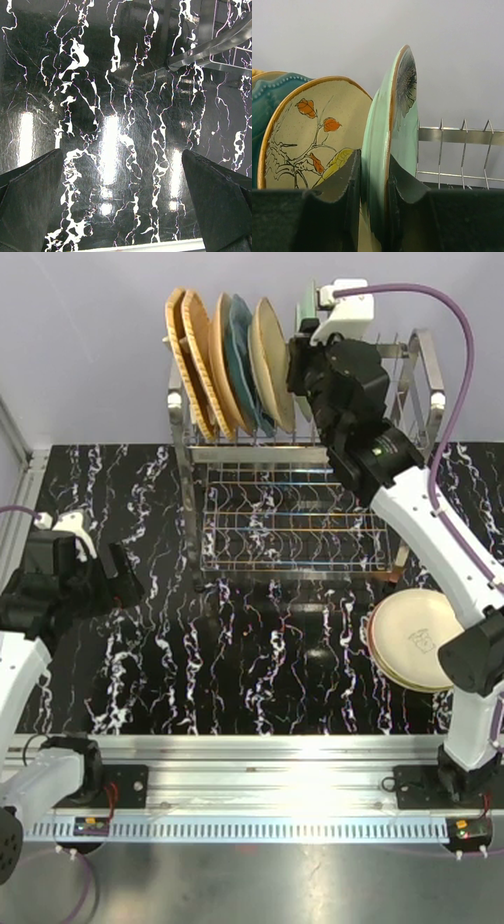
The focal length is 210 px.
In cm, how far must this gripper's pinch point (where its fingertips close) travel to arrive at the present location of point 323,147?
5.6

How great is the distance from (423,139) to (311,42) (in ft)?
0.919

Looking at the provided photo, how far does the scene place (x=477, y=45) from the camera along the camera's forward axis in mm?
344

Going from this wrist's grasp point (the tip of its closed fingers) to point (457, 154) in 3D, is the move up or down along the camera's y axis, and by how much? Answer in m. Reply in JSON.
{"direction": "down", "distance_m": 0.052}

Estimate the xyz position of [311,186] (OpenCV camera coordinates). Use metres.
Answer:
(-0.053, 0.048, 0.163)

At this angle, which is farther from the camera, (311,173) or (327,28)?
(327,28)

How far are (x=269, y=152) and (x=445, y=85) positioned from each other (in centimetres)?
35.6

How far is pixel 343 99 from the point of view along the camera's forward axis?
0.209 metres

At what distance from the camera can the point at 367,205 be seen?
0.108m

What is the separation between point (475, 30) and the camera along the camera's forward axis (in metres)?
0.331

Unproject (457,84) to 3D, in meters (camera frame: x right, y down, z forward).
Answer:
(0.153, -0.079, 0.398)

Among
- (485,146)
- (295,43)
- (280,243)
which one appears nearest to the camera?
(280,243)

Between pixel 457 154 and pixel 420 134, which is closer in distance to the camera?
pixel 420 134

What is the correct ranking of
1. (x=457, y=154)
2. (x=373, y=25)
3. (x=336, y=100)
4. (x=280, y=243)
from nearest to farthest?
(x=280, y=243), (x=336, y=100), (x=373, y=25), (x=457, y=154)

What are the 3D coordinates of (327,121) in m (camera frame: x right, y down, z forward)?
(-0.047, -0.004, 0.192)

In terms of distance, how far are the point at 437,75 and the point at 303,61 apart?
0.272 m

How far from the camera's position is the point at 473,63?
0.365m

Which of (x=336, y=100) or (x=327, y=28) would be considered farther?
(x=327, y=28)

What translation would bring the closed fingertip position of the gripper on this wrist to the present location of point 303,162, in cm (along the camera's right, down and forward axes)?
(-5.4, 0.8, 1.2)

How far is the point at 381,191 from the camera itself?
10.0 centimetres

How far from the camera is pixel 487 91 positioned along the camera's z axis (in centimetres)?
39.5

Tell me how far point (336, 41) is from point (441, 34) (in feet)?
0.621

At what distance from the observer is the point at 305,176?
161 millimetres

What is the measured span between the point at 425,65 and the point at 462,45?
0.225 feet

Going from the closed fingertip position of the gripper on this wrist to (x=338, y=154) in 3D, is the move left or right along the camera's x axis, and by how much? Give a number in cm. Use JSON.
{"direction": "left", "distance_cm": 3.4}

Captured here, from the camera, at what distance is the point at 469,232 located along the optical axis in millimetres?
30

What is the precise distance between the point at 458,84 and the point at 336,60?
0.242 m
